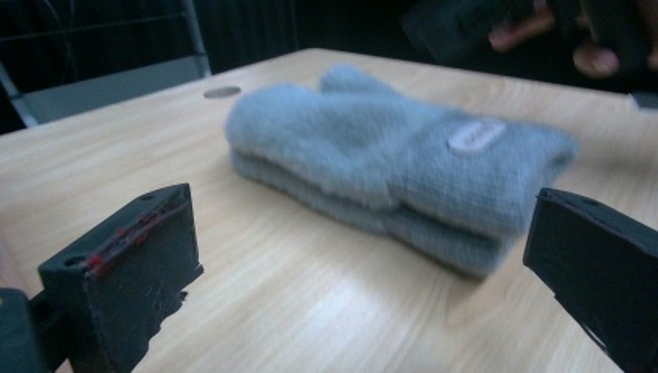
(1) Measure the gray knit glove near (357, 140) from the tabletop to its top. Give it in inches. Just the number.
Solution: 2.7
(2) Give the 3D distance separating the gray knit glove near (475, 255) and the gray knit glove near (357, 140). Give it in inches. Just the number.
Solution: 3.4
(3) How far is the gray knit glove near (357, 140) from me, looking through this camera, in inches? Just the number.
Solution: 7.6
